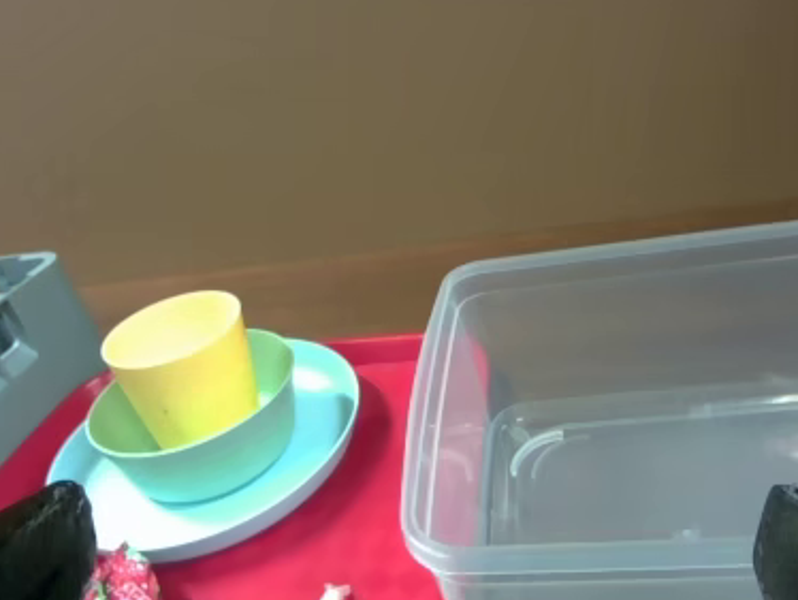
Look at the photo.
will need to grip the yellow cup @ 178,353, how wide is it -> 6.4 centimeters
